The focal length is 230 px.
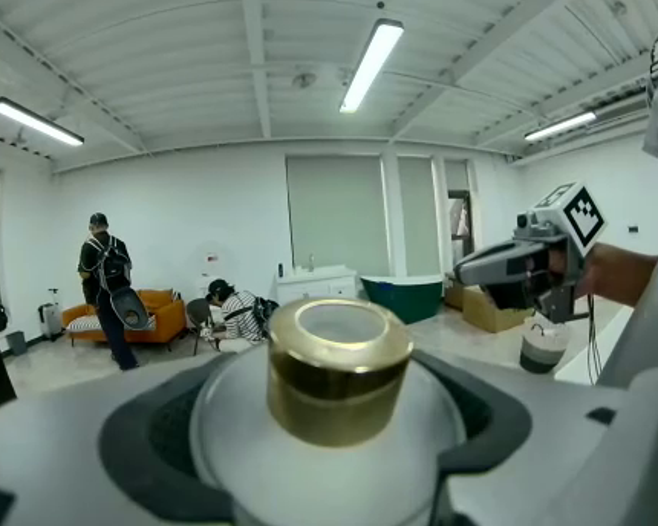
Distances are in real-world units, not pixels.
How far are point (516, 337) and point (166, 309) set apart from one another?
13.363 feet

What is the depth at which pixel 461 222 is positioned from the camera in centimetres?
410.0

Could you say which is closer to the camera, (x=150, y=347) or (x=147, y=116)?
(x=147, y=116)

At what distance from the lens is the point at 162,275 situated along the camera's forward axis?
9.306 feet

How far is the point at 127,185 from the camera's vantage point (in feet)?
8.533

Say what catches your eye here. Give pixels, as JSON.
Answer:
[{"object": "gold cap", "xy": [337, 367]}, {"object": "bottle", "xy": [328, 465]}]

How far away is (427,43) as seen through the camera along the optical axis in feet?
4.649

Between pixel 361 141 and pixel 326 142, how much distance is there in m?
0.572

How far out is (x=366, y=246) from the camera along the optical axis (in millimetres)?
3534

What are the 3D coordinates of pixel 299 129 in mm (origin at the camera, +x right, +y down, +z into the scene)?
(-403, -1828, 2835)

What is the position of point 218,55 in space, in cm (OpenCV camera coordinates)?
(-92.7, -172.5, 138.4)

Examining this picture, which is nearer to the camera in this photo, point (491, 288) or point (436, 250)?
point (491, 288)

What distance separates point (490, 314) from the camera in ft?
7.772

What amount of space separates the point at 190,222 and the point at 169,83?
5.875ft

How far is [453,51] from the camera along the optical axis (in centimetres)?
147.7

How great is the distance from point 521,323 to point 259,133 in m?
4.150

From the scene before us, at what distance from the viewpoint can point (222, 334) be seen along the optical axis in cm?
201.5

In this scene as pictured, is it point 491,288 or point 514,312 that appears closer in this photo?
point 491,288
